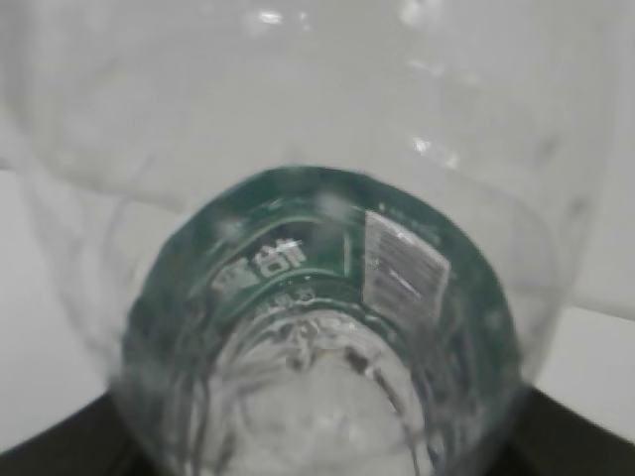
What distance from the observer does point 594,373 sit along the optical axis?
0.461 m

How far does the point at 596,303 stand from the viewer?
0.529 m

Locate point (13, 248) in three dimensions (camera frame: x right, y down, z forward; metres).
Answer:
(-0.319, 0.029, 0.511)

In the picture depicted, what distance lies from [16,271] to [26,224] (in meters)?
0.072

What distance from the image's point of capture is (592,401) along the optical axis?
438 millimetres

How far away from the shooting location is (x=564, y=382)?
1.479 ft

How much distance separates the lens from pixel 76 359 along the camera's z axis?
421 millimetres

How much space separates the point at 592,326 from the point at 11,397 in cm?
54.0

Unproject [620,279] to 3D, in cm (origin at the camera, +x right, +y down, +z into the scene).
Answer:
(30.8, 6.1, 50.3)

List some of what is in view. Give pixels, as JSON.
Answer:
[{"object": "ribbed clear Yibao mineral water", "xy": [317, 298]}]

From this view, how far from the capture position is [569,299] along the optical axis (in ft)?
1.740

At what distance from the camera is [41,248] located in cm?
51.5

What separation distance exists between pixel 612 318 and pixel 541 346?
0.332ft

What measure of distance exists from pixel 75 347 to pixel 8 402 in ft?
0.207

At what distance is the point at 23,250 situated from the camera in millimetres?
510
